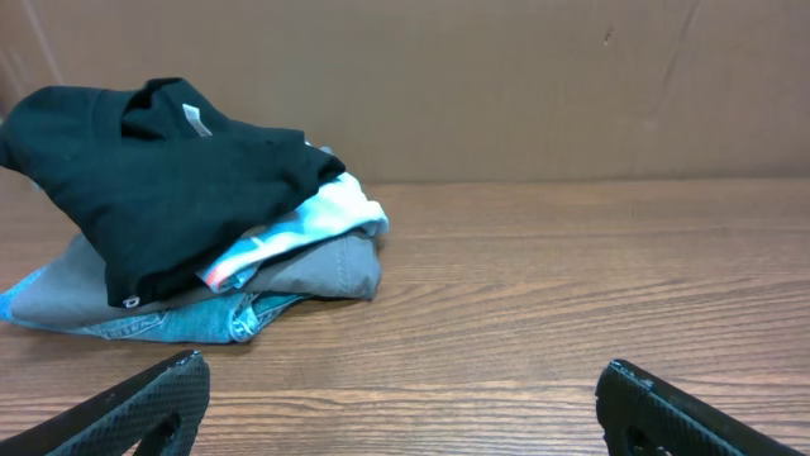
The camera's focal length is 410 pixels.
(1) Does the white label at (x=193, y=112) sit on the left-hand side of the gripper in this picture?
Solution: yes
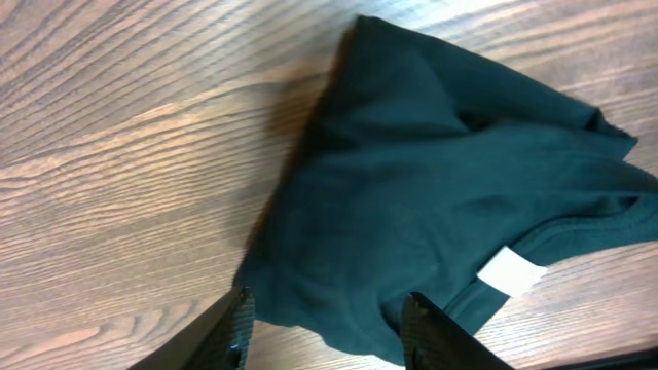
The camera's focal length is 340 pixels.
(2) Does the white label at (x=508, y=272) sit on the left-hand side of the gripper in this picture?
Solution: no
